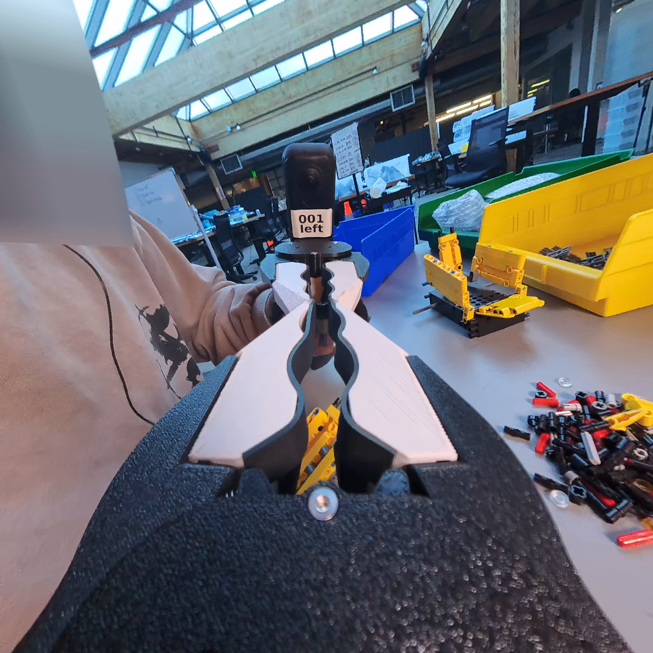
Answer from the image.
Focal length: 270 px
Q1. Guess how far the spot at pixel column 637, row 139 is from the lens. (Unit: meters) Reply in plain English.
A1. The camera is 4.037 m from the spot at pixel column 637, row 139.

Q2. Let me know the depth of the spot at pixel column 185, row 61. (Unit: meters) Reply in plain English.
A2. Roughly 4.107 m.

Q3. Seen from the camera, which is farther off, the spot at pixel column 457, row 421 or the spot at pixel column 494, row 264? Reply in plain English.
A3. The spot at pixel column 494, row 264, I'd say.

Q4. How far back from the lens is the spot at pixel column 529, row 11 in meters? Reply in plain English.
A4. The spot at pixel column 529, row 11 sits about 4.832 m away.

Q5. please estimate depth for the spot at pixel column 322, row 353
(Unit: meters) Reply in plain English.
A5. About 0.263 m.

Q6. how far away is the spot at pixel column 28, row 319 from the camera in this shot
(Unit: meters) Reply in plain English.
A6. Roughly 0.187 m from the viewpoint.

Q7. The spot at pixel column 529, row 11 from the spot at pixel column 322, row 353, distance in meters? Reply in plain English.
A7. Around 8.060 m.

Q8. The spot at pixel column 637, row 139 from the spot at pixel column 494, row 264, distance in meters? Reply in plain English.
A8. Roughly 6.333 m in a straight line.

